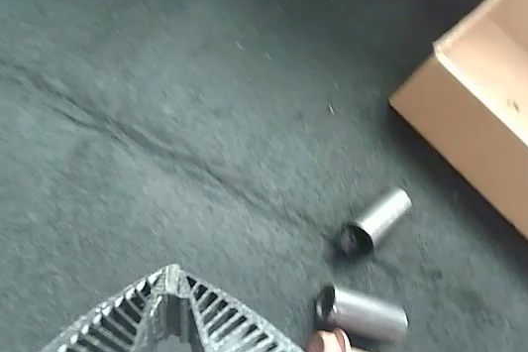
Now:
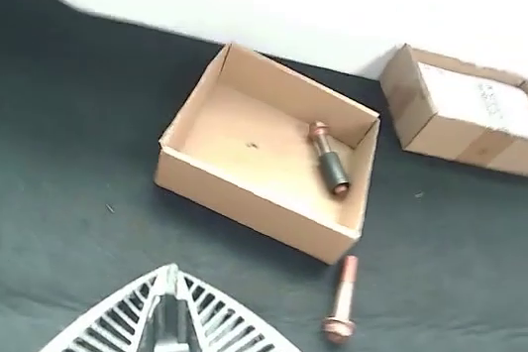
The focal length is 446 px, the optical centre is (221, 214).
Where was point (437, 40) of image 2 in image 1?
out of view
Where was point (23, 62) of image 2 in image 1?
out of view
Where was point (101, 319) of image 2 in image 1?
on the gripper
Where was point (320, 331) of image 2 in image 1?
out of view
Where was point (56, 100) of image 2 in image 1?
out of view
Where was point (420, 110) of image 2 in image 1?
out of view
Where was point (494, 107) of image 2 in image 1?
out of view
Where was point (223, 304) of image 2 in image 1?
on the gripper
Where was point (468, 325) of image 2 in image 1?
out of view
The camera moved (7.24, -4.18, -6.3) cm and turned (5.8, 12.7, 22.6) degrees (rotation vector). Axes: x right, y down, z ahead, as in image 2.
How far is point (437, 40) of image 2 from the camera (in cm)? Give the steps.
Same point in image 1: out of view, so can't triangulate
Depth by eye ≈ 57.1 cm
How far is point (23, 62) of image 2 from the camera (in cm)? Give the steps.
Same point in image 1: out of view, so can't triangulate
Depth by eye ≈ 49.0 cm
